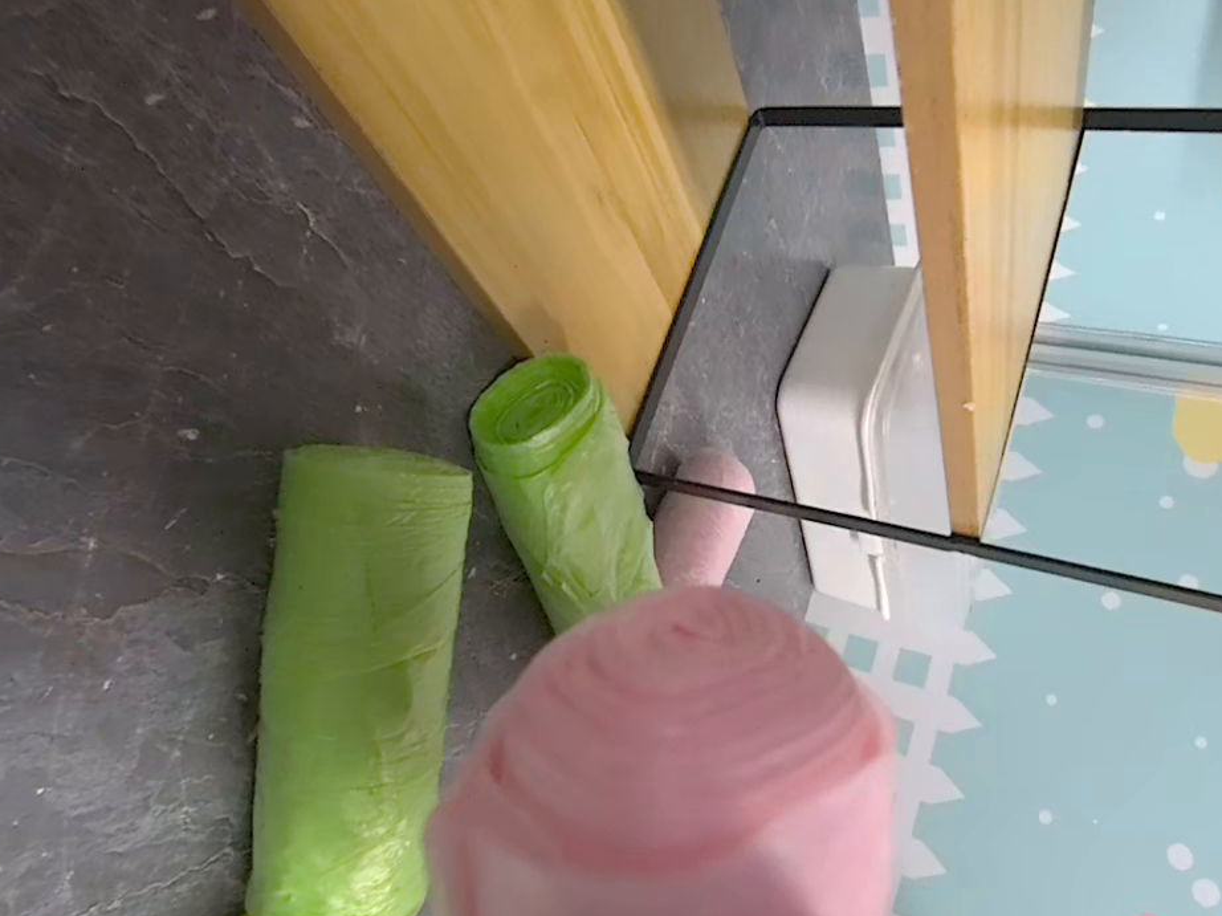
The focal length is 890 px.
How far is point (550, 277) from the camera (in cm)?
34.2
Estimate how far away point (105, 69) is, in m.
0.196
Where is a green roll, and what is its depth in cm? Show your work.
Position in the image: (370, 508)
Opposite edges: (261, 690), (445, 711)
Span in pixels = sqrt((445 - 261)^2 + (711 - 690)^2) = 185 px
Physical span: about 5.1 cm
Depth = focal length * physical span / span in pixels = 890 * 5.1 / 185 = 24.5 cm
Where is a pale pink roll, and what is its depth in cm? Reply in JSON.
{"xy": [662, 822], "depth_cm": 7.0}
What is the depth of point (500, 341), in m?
0.337
